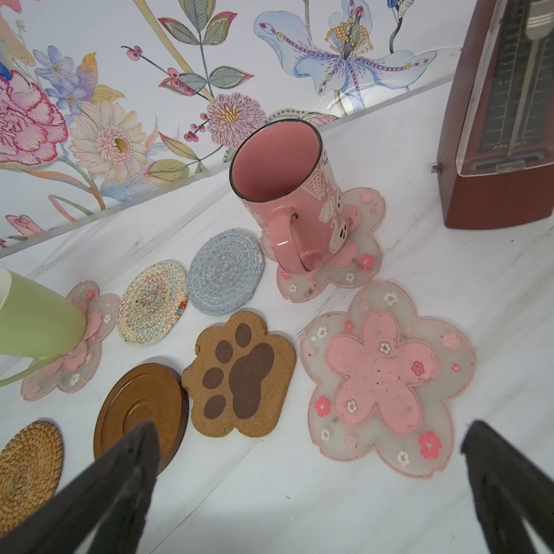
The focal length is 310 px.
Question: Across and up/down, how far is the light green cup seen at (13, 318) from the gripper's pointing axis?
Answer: Left: 31.1 centimeters; down: 11.2 centimeters

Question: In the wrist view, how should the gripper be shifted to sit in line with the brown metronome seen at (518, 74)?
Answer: Right: 14.4 centimeters; up: 10.0 centimeters

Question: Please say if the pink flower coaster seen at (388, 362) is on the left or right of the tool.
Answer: Right

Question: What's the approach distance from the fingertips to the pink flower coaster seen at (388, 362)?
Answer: 14.8 centimeters

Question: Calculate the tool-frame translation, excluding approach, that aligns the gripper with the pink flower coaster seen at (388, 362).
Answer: Right: 7.5 centimeters; down: 11.2 centimeters

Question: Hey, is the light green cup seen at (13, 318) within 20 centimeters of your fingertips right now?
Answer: No

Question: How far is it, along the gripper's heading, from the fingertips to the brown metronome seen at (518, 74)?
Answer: 17.5 centimeters

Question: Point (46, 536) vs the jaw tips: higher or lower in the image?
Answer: Lower

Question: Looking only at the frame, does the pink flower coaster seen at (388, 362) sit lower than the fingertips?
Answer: No

